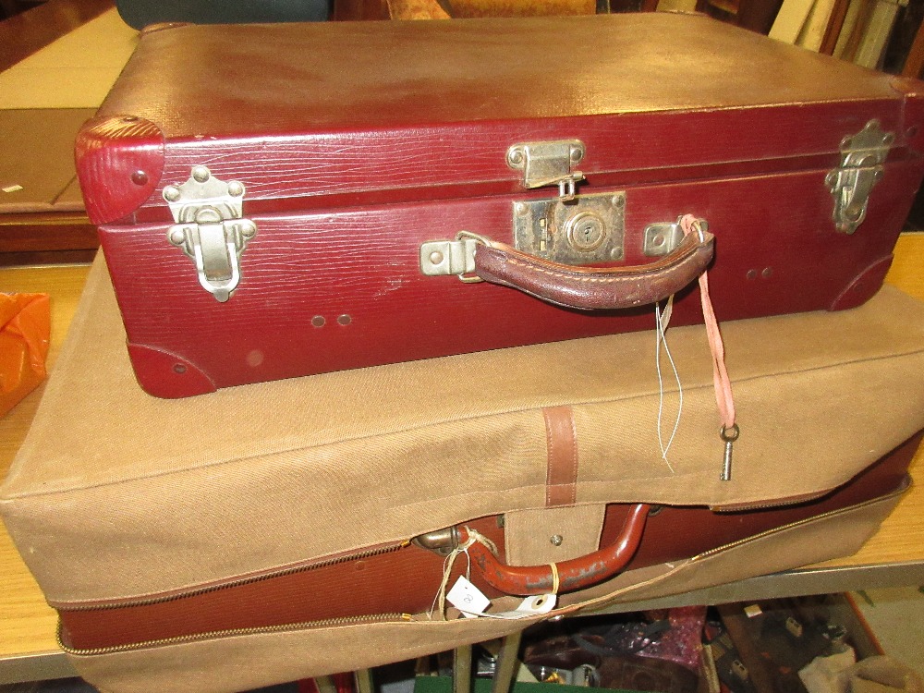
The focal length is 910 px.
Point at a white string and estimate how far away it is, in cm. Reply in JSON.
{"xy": [676, 375], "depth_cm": 53.1}
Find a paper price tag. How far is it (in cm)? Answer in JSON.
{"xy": [529, 607], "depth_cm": 54.4}
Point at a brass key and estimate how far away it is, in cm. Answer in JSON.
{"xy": [727, 455], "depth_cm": 52.4}
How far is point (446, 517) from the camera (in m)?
0.510
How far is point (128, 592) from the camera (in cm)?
48.5
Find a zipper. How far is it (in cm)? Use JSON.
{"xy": [237, 633], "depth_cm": 52.1}
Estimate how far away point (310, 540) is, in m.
0.494
